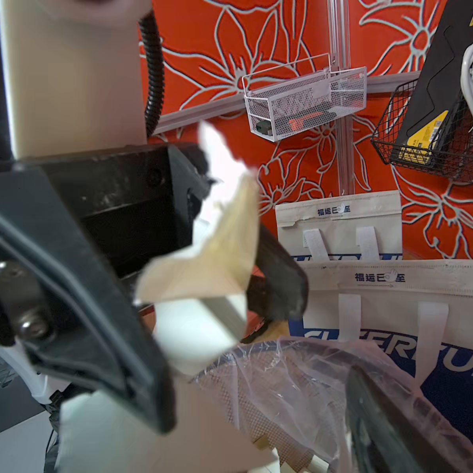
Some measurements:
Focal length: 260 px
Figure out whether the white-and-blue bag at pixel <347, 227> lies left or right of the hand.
Pretty sure it's right.
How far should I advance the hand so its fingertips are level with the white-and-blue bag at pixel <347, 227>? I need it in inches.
I'd say 12.8 inches.
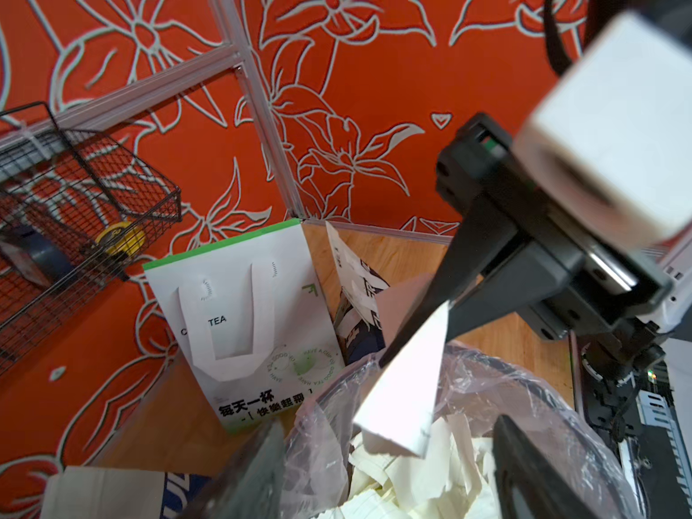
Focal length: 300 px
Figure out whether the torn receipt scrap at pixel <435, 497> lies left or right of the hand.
Pretty sure it's right.
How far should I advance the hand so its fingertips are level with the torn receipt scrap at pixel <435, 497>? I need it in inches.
I'd say 3.2 inches.
